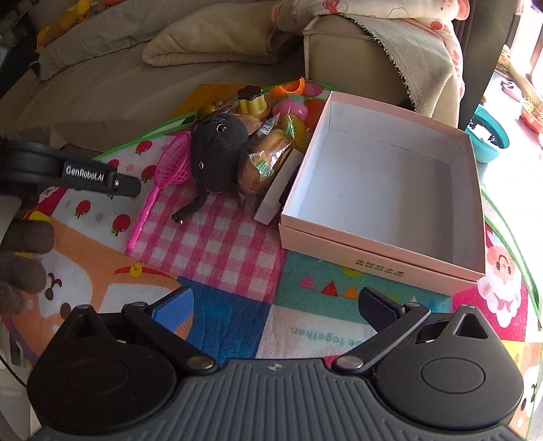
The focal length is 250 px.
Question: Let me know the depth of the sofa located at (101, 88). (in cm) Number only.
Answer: 67.8

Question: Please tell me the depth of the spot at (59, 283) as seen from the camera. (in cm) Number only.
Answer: 25.1

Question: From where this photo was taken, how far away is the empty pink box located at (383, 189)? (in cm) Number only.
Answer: 28.9

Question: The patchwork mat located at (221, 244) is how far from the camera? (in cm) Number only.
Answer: 27.8

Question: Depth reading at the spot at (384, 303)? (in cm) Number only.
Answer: 10.0

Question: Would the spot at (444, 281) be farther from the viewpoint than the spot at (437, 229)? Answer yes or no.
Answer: no

